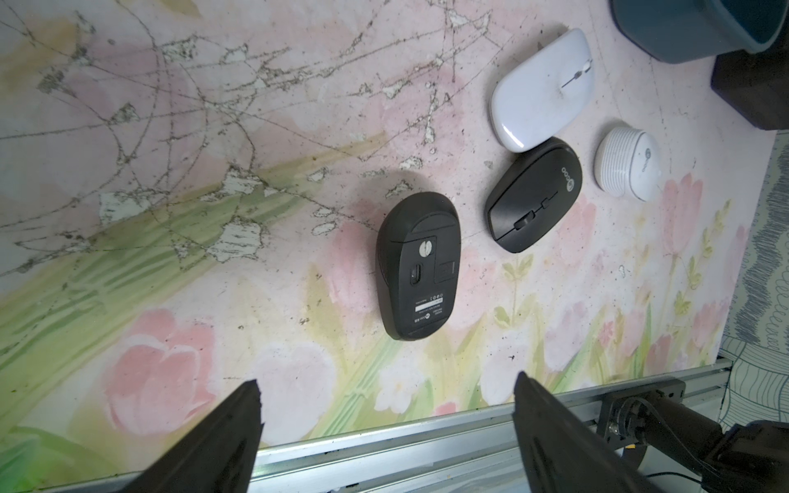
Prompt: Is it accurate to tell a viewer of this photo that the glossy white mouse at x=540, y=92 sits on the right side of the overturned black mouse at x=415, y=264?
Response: yes

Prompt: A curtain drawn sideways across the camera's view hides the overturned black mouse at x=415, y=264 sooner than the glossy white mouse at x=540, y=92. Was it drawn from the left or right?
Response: left

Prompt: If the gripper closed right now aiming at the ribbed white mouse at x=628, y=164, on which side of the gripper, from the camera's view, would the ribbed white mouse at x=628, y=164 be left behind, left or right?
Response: right

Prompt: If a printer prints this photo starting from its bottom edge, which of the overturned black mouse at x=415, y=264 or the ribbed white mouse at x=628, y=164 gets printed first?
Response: the overturned black mouse

